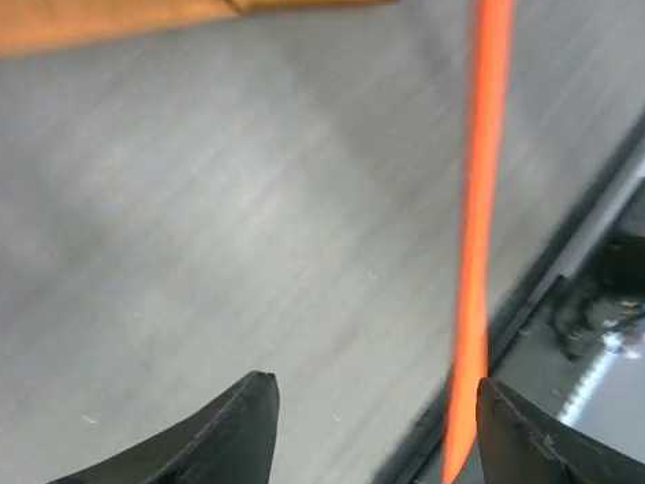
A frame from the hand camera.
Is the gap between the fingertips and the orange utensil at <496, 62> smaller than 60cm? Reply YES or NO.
YES
